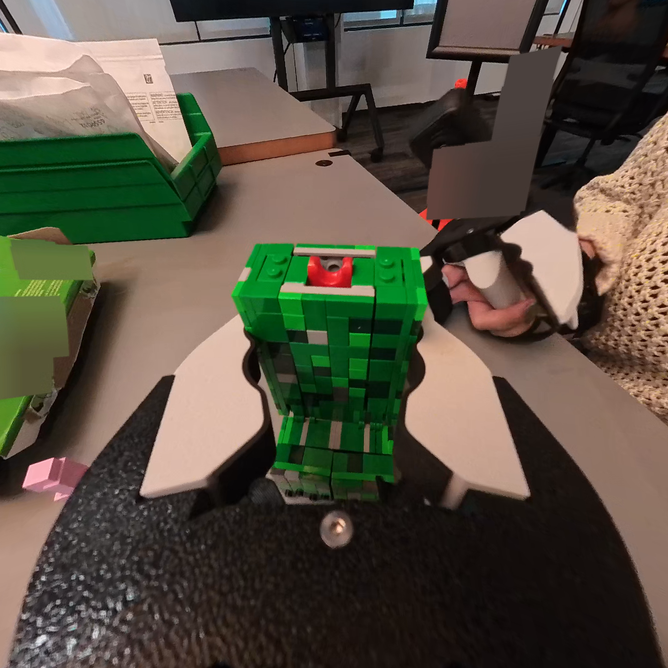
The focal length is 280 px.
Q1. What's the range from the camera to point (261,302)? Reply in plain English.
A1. The distance from the camera to point (261,302) comes out to 9.7 centimetres.

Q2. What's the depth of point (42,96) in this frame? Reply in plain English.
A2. From where the picture was taken, point (42,96) is about 25.7 centimetres away.

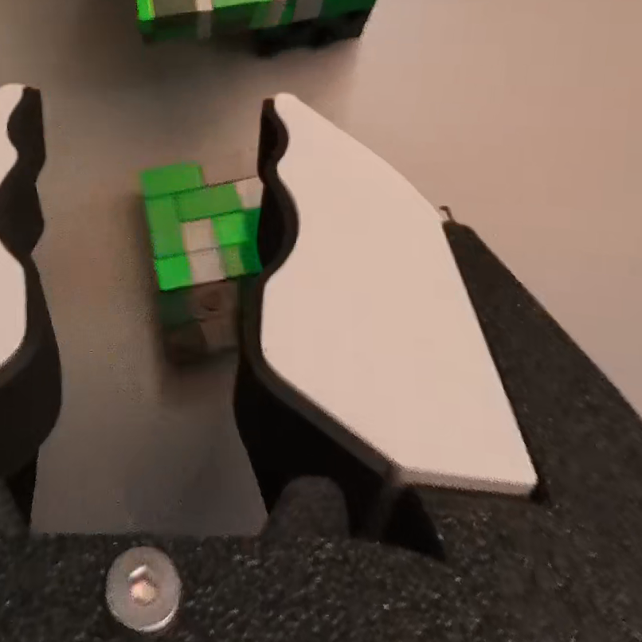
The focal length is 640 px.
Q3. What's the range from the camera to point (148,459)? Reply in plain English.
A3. The distance from the camera to point (148,459) comes out to 16.8 centimetres.

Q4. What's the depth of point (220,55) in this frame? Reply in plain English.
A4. From where the picture was taken, point (220,55) is about 18.2 centimetres away.

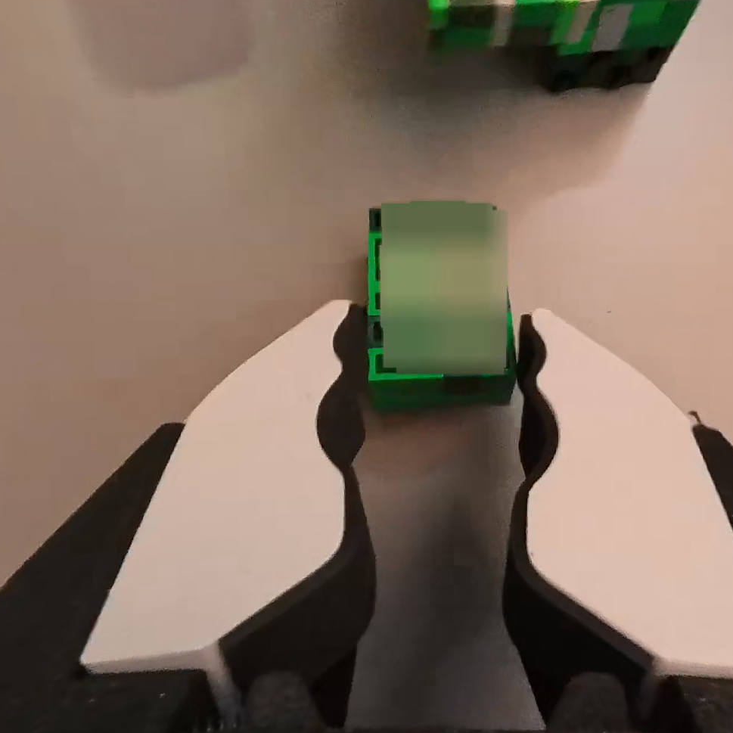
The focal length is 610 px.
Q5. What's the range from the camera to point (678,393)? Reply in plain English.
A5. The distance from the camera to point (678,393) comes out to 15.3 centimetres.

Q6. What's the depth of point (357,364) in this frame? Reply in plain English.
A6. From where the picture was taken, point (357,364) is about 12.9 centimetres away.

